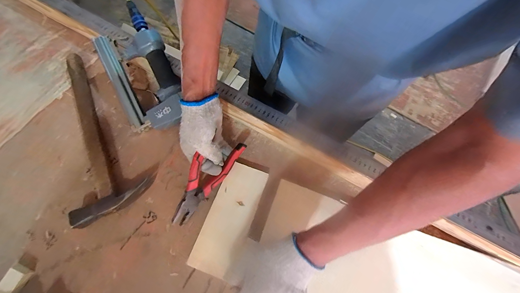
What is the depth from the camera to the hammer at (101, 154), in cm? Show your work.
Edges: (75, 54), (77, 228)
Physical size across the line of sight ~ 36.5 cm
Size in pixels = sqrt((77 - 75)**2 + (228 - 54)**2) = 174 px
Focal length ~ 220 px
Depth = focal length * physical size / size in pixels = 220 * 36.5 / 174 = 46.1 cm
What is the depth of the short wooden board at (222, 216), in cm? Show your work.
Edges: (257, 169), (211, 275)
Physical size across the line of sight ~ 21.6 cm
Size in pixels = sqrt((257 - 211)**2 + (275 - 169)**2) = 116 px
Depth = focal length * physical size / size in pixels = 220 * 21.6 / 116 = 41.0 cm
